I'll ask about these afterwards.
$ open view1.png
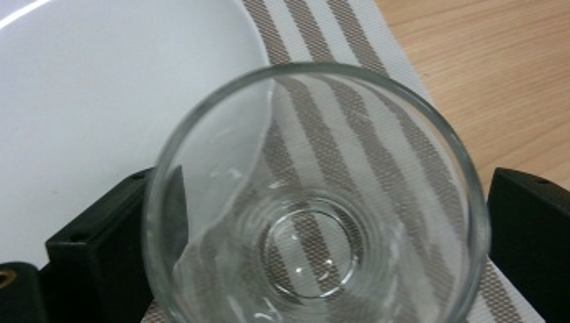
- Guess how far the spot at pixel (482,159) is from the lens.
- 0.178 metres
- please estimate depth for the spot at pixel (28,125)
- 0.196 metres
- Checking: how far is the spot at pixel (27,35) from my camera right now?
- 0.211 metres
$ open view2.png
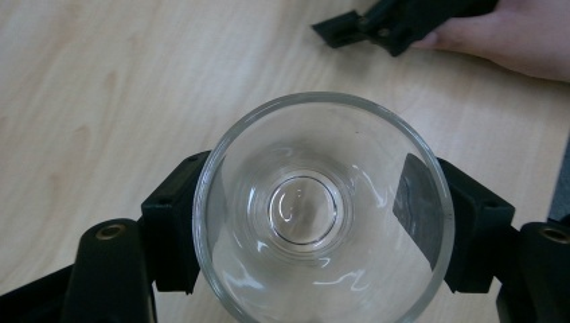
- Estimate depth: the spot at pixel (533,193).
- 0.213 metres
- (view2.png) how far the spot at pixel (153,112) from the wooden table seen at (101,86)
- 0.050 metres
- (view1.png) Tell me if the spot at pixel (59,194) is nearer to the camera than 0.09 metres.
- Nope
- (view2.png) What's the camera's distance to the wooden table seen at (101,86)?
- 0.235 metres
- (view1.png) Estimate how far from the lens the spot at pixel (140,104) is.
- 0.196 metres
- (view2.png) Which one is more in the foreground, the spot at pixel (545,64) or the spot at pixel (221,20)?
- The spot at pixel (545,64)
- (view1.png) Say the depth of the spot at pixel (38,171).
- 0.187 metres
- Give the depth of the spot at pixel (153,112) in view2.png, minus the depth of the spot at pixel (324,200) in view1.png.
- 0.074 metres
